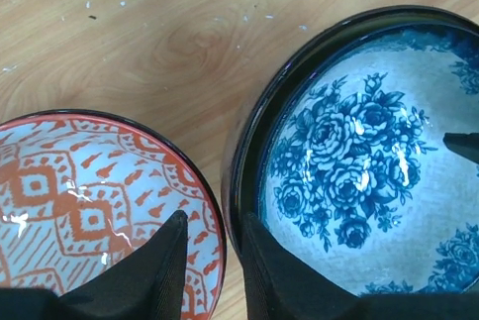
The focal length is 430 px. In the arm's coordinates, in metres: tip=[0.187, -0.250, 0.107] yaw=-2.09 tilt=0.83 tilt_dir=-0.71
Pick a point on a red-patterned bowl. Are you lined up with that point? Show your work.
Red-patterned bowl: pixel (54, 192)
Going straight down, the gripper lands at: (205, 212)
Gap right in the image ≈ -0.061 m
Gap up in the image ≈ 0.004 m
Image right, in the arm's axes = (cos(yaw), sin(yaw)) = (cos(-2.09), sin(-2.09)) = (-0.496, -0.868)
Image up, in the arm's axes = (-sin(yaw), cos(yaw)) = (0.868, -0.496)
Move = gap right × image right + gap up × image up = -0.061 × (-0.496, -0.868) + 0.004 × (0.868, -0.496) = (0.034, 0.051) m
Target = tip + move = (0.187, -0.250) + (0.034, 0.051) = (0.221, -0.199) m
Distance to move = √(0.034² + 0.051²) = 0.061 m
Lined up (within 0.02 m)? 0.061 ≥ 0.02, so no
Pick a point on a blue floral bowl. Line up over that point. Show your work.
Blue floral bowl: pixel (387, 210)
Going straight down, the gripper lands at: (205, 212)
Gap right in the image ≈ 0.092 m
Gap up in the image ≈ -0.003 m
Image right, in the arm's axes = (cos(yaw), sin(yaw)) = (cos(-2.09), sin(-2.09)) = (-0.496, -0.868)
Image up, in the arm's axes = (-sin(yaw), cos(yaw)) = (0.868, -0.496)
Move = gap right × image right + gap up × image up = 0.092 × (-0.496, -0.868) + (-0.003) × (0.868, -0.496) = (-0.048, -0.078) m
Target = tip + move = (0.187, -0.250) + (-0.048, -0.078) = (0.139, -0.328) m
Distance to move = √((-0.048)² + (-0.078)²) = 0.092 m
Lined up before the move (within 0.02 m)? 0.092 ≥ 0.02, so no
